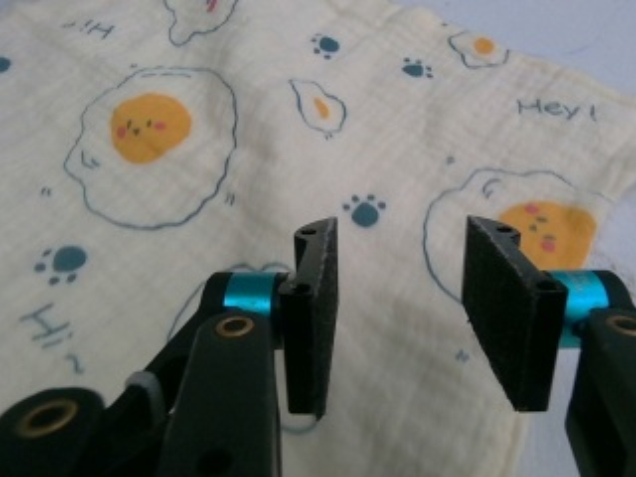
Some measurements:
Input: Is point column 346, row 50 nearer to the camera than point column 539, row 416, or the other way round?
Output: Point column 539, row 416.
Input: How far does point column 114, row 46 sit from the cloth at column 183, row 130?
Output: About 7.0cm.
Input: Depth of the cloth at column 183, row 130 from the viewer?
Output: About 18.8cm.
